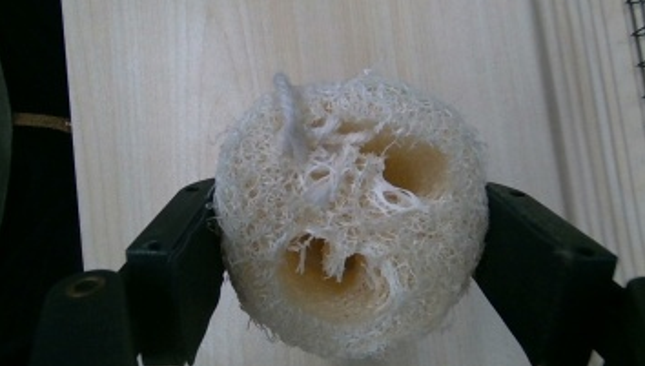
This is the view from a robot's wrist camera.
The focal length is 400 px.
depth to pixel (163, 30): 18 cm.
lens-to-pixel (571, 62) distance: 17 cm.
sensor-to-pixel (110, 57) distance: 18 cm.
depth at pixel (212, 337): 17 cm.
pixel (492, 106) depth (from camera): 17 cm.
